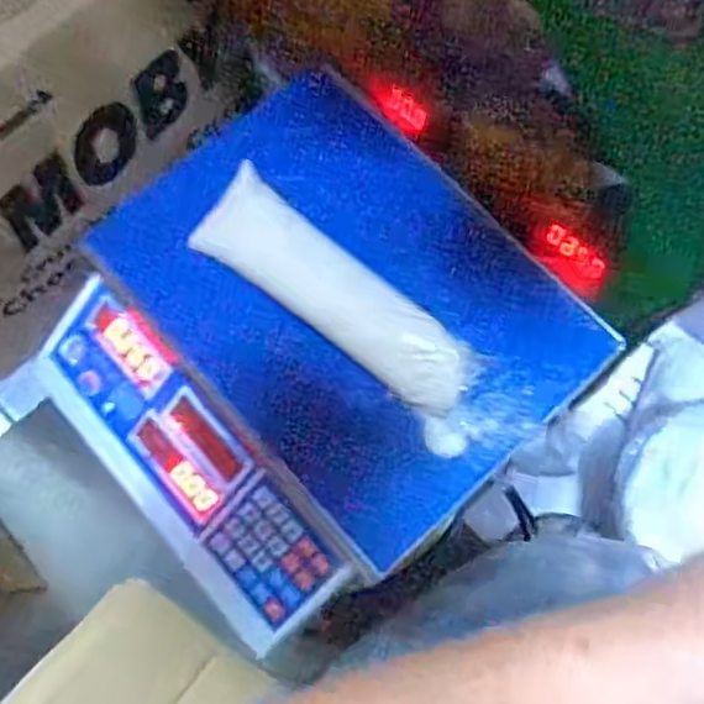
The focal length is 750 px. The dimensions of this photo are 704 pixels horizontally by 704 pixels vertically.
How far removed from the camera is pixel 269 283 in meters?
0.498

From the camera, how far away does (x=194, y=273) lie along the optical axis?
50.4 cm

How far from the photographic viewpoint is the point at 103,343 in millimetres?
531

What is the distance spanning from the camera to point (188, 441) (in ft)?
1.684

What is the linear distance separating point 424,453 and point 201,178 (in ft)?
0.771

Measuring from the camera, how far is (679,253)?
737mm

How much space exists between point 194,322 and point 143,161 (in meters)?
0.323

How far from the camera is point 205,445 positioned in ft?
1.667

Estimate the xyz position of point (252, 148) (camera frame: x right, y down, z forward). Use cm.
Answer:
(-6.7, -13.6, 50.2)

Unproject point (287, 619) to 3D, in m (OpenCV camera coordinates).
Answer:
(-0.043, 0.176, 0.492)

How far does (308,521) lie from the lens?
1.580ft

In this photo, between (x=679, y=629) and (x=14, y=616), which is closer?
(x=679, y=629)

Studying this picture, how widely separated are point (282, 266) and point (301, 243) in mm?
20

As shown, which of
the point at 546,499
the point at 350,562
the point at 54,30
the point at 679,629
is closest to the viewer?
the point at 679,629

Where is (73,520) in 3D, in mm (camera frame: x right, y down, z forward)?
(-337, 204, 903)

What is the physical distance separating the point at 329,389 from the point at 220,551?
0.136 meters

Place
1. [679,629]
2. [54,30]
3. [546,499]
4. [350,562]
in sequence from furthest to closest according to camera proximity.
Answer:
[546,499], [54,30], [350,562], [679,629]

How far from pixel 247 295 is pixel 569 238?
0.806ft

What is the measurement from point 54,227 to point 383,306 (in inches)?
16.25

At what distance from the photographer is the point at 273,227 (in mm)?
499

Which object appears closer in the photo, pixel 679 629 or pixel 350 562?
pixel 679 629

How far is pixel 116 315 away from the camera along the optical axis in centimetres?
52.8

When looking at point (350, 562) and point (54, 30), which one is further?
point (54, 30)
